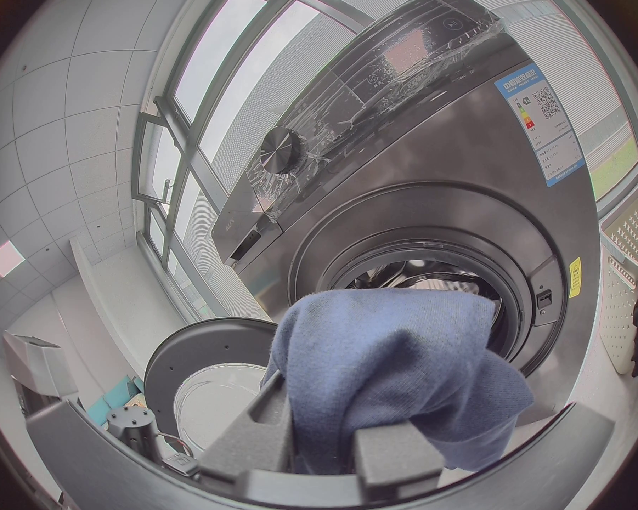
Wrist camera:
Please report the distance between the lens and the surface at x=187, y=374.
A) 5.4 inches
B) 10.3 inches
B

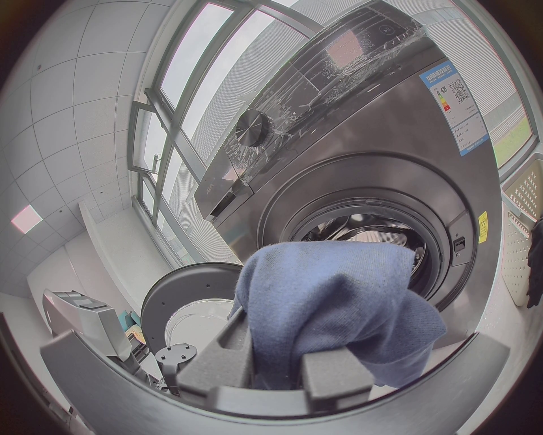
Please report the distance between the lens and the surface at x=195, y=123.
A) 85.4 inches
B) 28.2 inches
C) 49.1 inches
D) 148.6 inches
C

